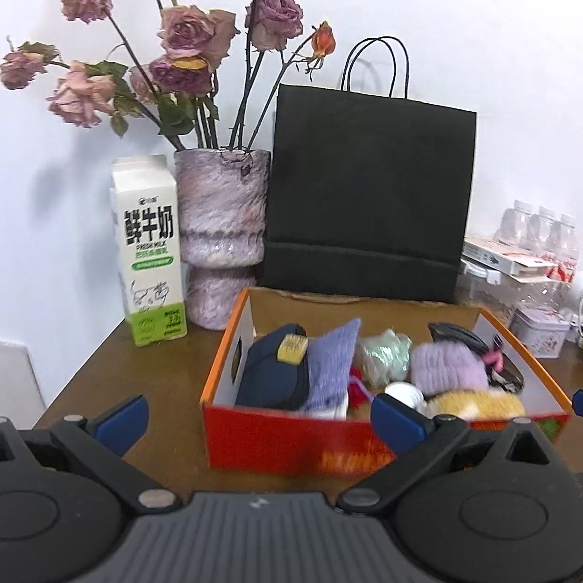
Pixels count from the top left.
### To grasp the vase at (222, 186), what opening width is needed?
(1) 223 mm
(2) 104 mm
2

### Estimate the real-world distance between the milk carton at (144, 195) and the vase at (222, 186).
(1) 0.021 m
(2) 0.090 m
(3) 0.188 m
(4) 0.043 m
2

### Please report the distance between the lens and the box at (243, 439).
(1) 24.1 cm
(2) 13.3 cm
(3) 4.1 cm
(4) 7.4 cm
1

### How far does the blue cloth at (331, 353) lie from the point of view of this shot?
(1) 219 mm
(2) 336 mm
2

